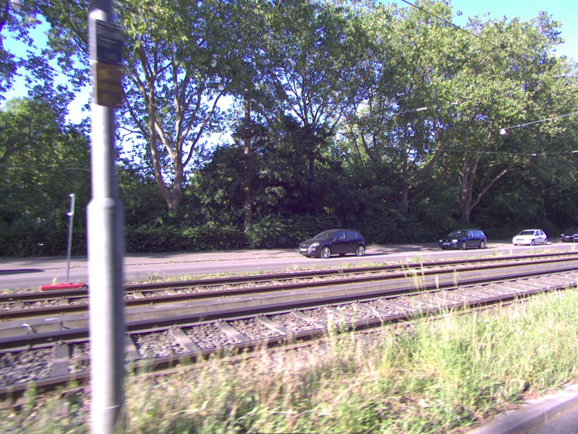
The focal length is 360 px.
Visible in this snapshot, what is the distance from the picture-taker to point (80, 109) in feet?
5.60

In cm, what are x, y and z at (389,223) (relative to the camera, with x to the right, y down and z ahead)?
(836, 54, 2965)

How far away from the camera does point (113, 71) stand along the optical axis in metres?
1.71

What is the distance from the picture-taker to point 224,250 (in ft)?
66.6

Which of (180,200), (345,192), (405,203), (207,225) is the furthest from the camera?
(405,203)

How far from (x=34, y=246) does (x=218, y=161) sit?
10.5 m

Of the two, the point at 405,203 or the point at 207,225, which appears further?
the point at 405,203

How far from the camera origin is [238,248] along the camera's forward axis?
21.4 metres

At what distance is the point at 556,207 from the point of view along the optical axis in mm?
48379

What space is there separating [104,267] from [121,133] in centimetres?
1292

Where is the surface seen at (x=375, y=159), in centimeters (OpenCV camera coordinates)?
(818, -524, 3404)

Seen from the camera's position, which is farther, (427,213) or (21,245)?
(427,213)

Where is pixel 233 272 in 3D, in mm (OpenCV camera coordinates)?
(-1543, 1485, 9803)

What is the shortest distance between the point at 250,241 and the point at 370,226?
35.9 feet

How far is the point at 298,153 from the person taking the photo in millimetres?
26051

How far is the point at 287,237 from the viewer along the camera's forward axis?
24.0 meters

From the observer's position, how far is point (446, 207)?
120 feet

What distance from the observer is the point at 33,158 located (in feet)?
84.0

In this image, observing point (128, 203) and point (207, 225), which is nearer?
point (128, 203)

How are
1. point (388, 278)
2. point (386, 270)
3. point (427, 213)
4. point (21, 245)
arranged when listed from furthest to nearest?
point (427, 213), point (21, 245), point (386, 270), point (388, 278)

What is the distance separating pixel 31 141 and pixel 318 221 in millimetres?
18914

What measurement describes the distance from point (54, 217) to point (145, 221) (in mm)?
4411

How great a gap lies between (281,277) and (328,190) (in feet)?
52.5
